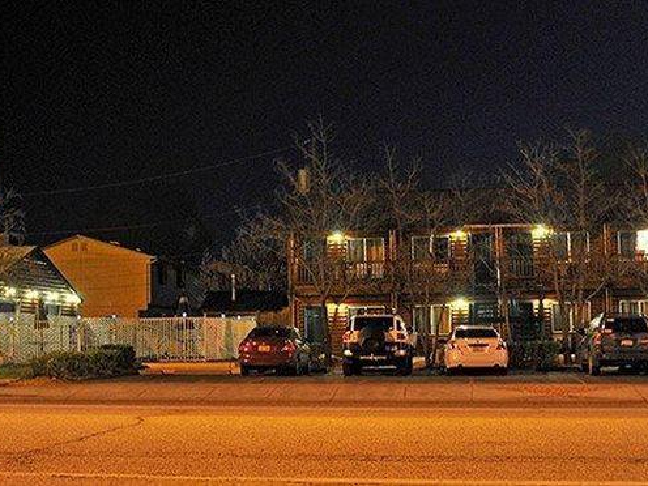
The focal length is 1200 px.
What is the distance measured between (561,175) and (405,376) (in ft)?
56.5

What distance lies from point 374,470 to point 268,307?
48048 millimetres

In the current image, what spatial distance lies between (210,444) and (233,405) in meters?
7.71

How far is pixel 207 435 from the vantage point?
15.4 metres

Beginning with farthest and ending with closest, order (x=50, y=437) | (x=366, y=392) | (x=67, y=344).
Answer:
(x=67, y=344)
(x=366, y=392)
(x=50, y=437)

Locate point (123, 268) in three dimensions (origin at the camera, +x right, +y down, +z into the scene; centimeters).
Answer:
(-1061, 135, 6343)

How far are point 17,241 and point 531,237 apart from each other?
1927 cm

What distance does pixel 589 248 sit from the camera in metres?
44.3

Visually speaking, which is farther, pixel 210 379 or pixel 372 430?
pixel 210 379

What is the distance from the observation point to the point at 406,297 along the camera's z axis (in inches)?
1806

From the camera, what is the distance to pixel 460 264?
1780 inches

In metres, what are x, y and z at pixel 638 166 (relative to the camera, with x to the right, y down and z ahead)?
(11.64, -2.83, 44.42)

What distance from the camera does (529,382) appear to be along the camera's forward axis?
26411 mm

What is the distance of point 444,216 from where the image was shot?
45.3 meters

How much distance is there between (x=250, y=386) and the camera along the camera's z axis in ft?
84.6

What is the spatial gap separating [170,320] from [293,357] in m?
9.59

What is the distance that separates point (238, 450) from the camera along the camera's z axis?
13796mm

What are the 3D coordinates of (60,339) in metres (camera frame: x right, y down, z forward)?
(-8.54, 3.11, 38.87)

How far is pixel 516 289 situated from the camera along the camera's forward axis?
4554 cm

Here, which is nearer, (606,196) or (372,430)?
(372,430)

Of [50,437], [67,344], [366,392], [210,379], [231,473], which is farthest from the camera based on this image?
[67,344]

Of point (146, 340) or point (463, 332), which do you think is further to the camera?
point (146, 340)

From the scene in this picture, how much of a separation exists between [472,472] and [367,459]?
1.45 m
